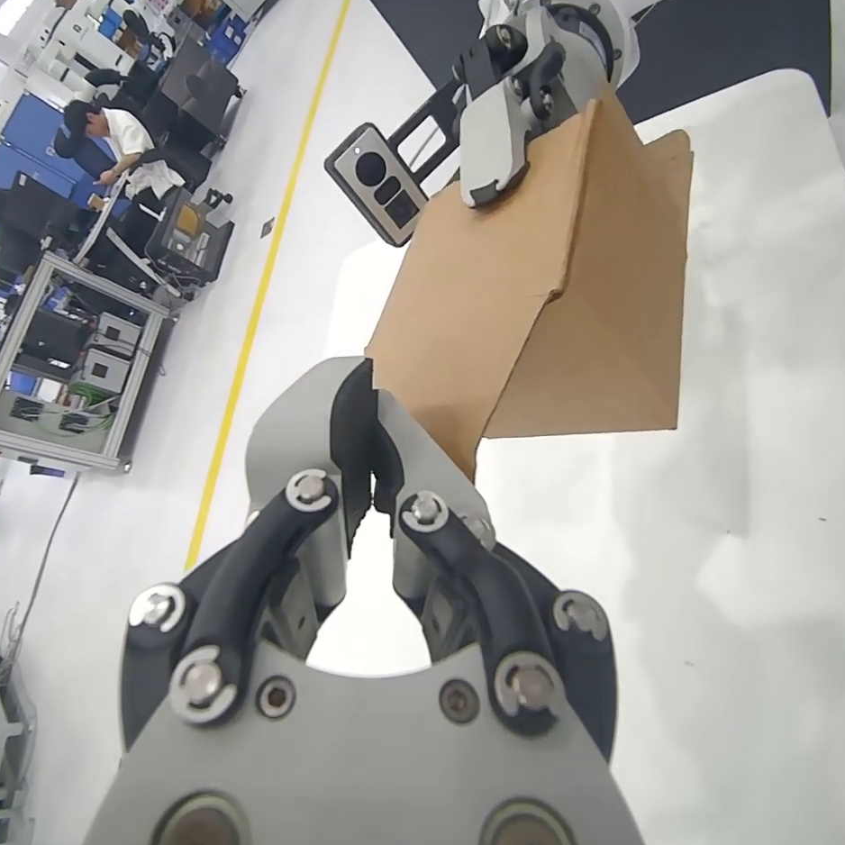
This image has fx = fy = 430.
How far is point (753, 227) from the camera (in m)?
0.335
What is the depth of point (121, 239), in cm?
280.2
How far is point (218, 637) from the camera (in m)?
0.063
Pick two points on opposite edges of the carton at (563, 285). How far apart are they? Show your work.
Physical size ~ 10.5 cm
Edges: (396, 275), (682, 293)
Size in pixels = sqrt((682 - 396)**2 + (293 - 275)**2) = 287 px
